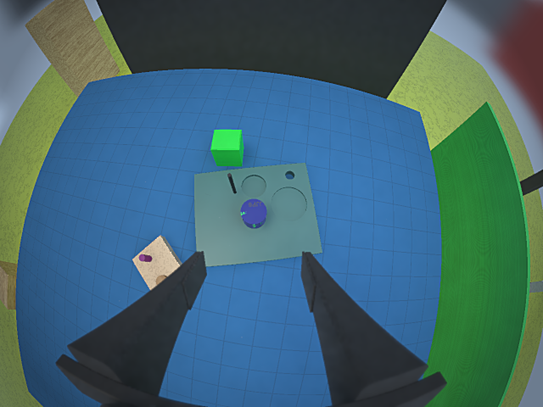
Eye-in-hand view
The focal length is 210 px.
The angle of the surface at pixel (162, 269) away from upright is 90 deg.
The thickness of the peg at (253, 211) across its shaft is 33 mm.
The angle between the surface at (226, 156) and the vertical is 0 deg.
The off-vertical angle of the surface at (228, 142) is 90 deg.
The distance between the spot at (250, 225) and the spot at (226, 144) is 116 mm.
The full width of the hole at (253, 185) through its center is 36 mm.
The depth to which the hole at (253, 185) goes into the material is 5 mm.
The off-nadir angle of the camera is 17 deg.
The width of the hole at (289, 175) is 14 mm.
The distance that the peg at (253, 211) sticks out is 31 mm.
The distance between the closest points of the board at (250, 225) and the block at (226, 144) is 8 mm.
